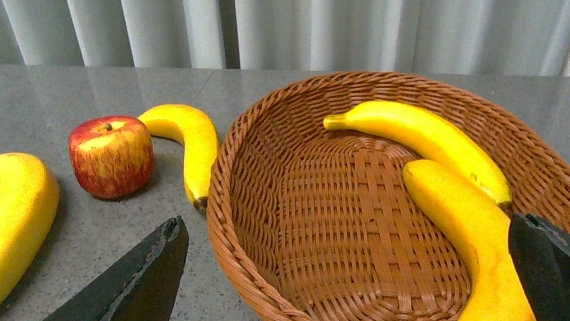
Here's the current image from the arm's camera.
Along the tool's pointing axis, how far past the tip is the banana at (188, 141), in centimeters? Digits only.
25.2
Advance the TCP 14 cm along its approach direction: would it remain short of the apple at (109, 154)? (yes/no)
yes
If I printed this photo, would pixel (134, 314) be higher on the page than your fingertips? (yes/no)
no
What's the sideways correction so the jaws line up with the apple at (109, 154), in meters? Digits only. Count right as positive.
-0.172
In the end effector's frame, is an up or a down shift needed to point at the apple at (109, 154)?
down
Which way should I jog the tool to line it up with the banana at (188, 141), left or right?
left
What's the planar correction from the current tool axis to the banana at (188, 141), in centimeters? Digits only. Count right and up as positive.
[-12.0, -12.6]
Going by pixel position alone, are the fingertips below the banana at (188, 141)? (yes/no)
yes
